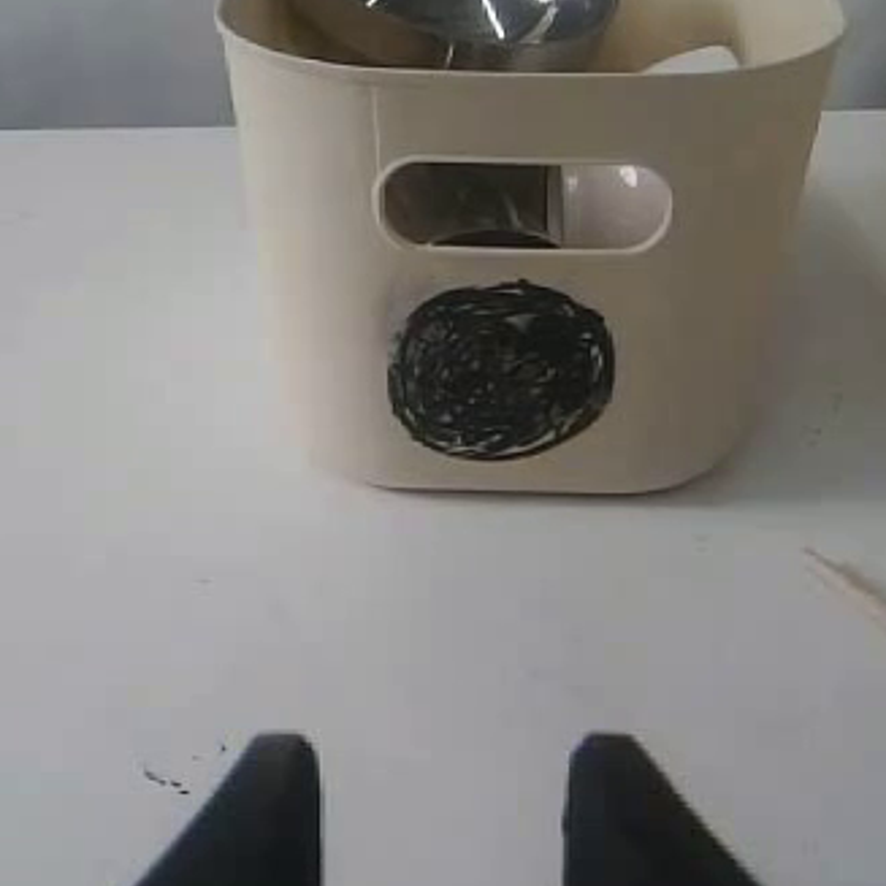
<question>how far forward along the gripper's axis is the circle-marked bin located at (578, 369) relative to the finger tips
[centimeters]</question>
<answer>approx. 27.5 cm</answer>
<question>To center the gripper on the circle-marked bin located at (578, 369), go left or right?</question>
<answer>right</answer>
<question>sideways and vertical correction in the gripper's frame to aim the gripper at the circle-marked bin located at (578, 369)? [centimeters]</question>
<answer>4.3 cm right, then 3.7 cm down</answer>
